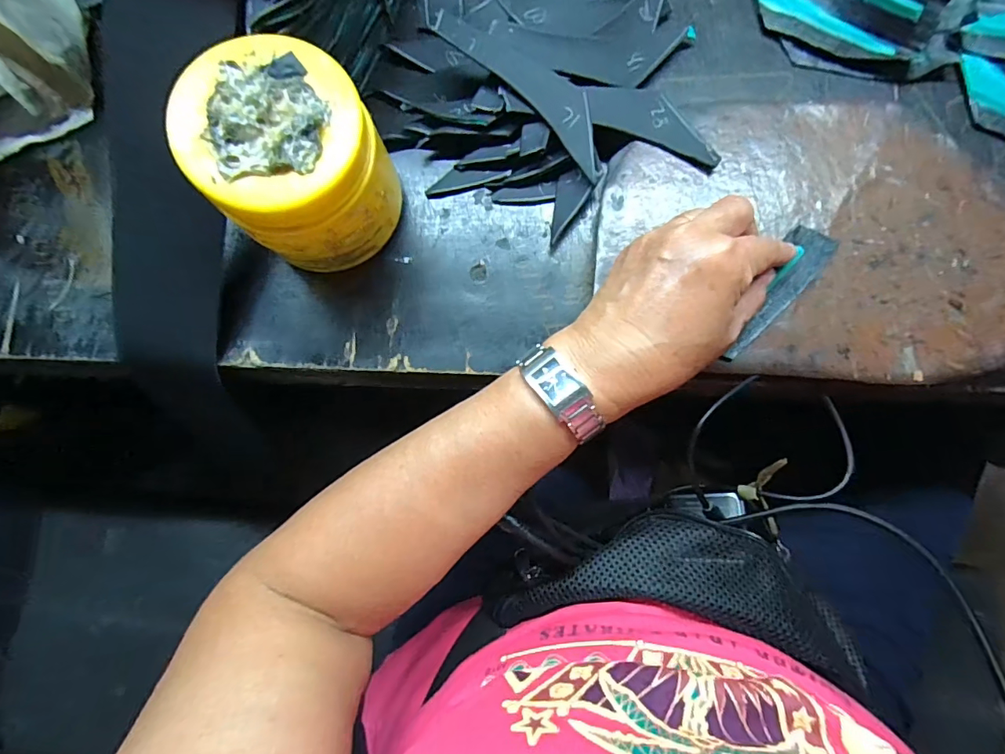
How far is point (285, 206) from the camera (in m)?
0.237
